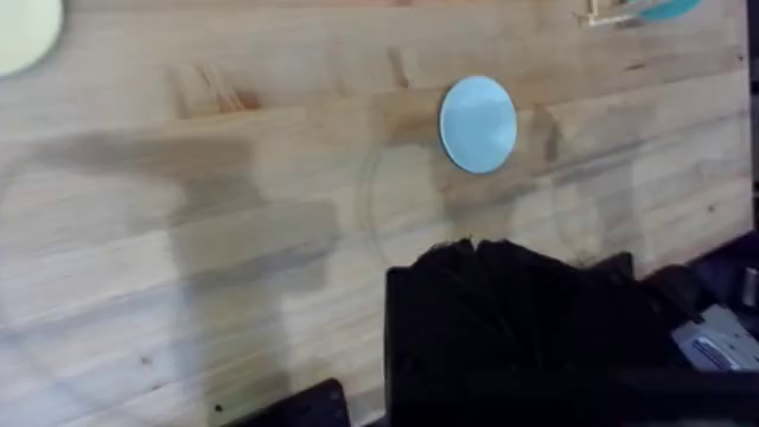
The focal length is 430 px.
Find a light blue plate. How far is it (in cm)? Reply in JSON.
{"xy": [478, 112], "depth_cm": 51.6}
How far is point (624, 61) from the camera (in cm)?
63.8
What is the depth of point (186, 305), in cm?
38.7
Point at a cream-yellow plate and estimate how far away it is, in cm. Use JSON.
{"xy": [30, 17], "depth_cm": 32.4}
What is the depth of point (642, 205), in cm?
68.1
